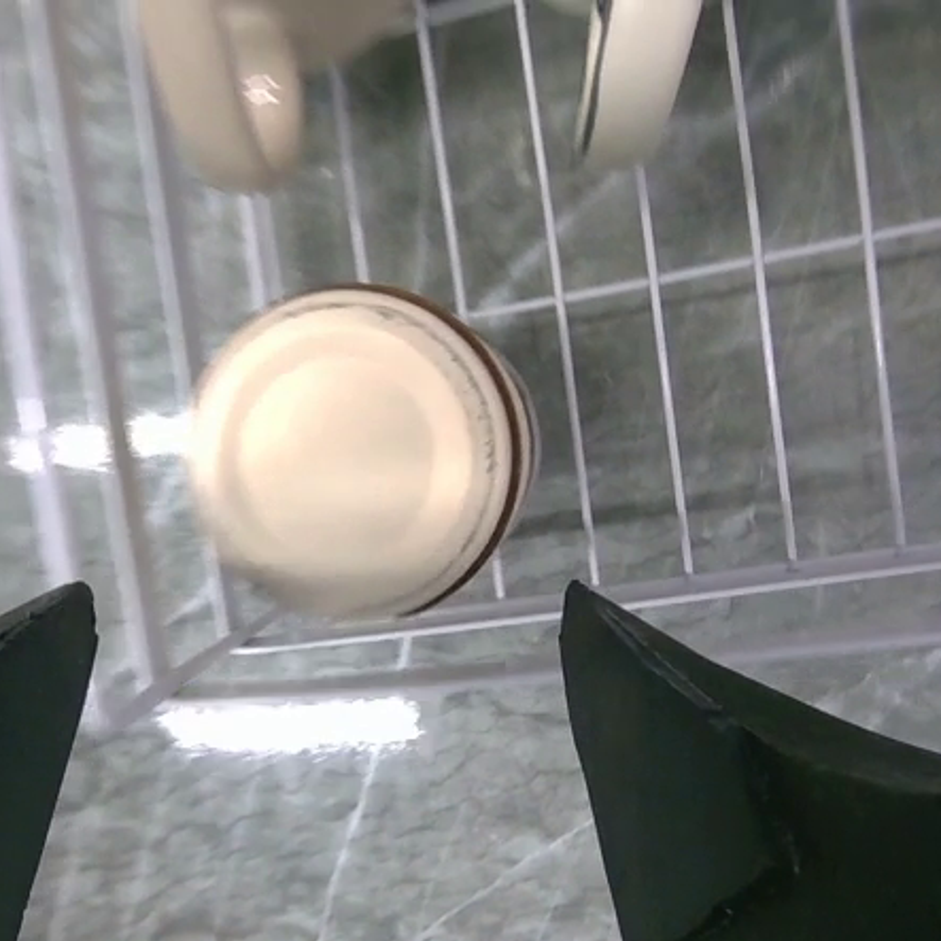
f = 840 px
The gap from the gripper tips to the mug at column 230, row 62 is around 4 inches.
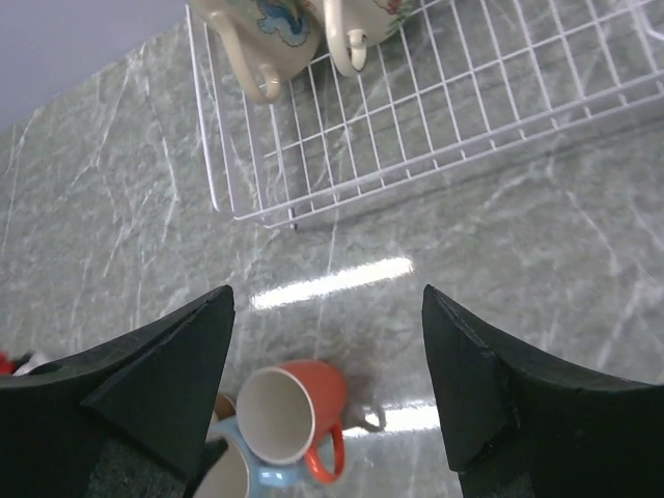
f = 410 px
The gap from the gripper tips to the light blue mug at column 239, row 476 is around 12 inches.
